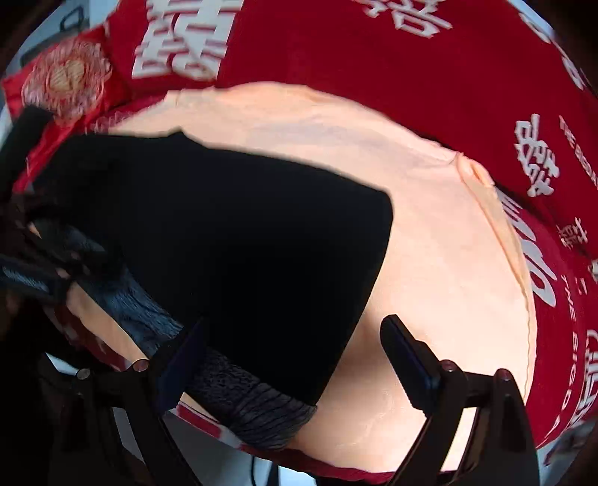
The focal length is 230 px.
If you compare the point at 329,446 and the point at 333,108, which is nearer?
the point at 329,446

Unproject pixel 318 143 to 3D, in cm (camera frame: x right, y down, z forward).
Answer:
(4.3, -18.0, 34.2)

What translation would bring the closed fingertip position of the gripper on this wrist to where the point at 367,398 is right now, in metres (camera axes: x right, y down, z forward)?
(0.064, 0.088, 0.033)

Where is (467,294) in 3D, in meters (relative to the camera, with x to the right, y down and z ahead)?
(0.209, 0.048, 0.214)

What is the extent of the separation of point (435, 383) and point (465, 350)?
0.621 feet

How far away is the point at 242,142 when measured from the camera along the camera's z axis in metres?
0.335

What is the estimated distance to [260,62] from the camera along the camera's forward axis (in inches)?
14.97

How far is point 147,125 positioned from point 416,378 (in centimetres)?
57.4

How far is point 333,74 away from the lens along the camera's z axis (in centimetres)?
36.9

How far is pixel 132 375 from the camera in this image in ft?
0.203

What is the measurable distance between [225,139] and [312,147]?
14.4 centimetres

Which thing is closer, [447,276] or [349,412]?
[349,412]

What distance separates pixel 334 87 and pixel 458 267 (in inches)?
16.69

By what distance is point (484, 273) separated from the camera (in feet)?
0.727

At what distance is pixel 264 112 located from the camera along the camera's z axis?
39.0 cm

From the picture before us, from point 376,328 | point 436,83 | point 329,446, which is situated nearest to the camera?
point 329,446

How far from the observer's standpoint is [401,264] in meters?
0.235

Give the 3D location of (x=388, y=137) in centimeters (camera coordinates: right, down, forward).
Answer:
(18.7, -22.5, 37.5)

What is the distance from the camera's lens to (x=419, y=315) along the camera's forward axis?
0.672 feet

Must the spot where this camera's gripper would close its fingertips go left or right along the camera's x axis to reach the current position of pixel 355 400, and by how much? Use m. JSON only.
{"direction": "right", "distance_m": 0.052}

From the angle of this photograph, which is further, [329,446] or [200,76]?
[200,76]

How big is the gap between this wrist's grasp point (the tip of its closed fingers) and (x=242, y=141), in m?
0.311

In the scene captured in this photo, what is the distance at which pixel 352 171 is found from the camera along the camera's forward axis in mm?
311

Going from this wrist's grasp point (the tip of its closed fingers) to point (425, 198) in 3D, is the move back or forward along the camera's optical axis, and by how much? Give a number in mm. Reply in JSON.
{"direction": "forward", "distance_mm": 162}

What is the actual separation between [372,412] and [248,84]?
2.045 ft

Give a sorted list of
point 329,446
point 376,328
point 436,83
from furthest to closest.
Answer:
point 436,83
point 376,328
point 329,446

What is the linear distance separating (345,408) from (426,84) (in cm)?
55.8
